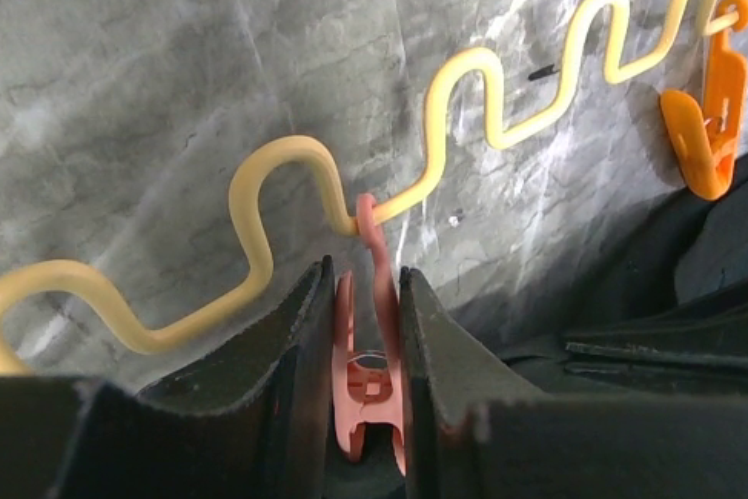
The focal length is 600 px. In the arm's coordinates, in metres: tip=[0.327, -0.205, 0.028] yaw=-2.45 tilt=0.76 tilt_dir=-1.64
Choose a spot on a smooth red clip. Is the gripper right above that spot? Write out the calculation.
Smooth red clip: pixel (367, 395)
Going straight down, the gripper lands at: (337, 253)
Offset right in the image: about -0.004 m
Offset up in the image: about -0.029 m
Image right, in the arm's axes = (cos(yaw), sin(yaw)) = (cos(-2.45), sin(-2.45)) = (-0.770, -0.638)
Image up, in the arm's axes = (-sin(yaw), cos(yaw)) = (0.638, -0.770)
Move = offset right * image right + offset up * image up = -0.004 * (-0.770, -0.638) + (-0.029) * (0.638, -0.770) = (-0.015, 0.025) m
Target = tip + move = (0.327, -0.205) + (-0.015, 0.025) = (0.312, -0.180) m
Length of the move = sqrt((-0.015)^2 + 0.025^2) = 0.029 m
Lined up (within 0.02 m)? 0.029 >= 0.02, so no
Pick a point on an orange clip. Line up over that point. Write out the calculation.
Orange clip: pixel (705, 134)
Going straight down, the gripper lands at: (337, 253)
Offset right in the image: about 0.141 m
Offset up in the image: about 0.020 m
Image right, in the arm's axes = (cos(yaw), sin(yaw)) = (cos(-2.45), sin(-2.45)) = (-0.770, -0.638)
Image up, in the arm's axes = (-sin(yaw), cos(yaw)) = (0.638, -0.770)
Move = offset right * image right + offset up * image up = 0.141 * (-0.770, -0.638) + 0.020 * (0.638, -0.770) = (-0.096, -0.105) m
Target = tip + move = (0.327, -0.205) + (-0.096, -0.105) = (0.231, -0.310) m
Length of the move = sqrt((-0.096)^2 + (-0.105)^2) = 0.142 m
Already lined up (within 0.02 m)? 0.142 >= 0.02, so no
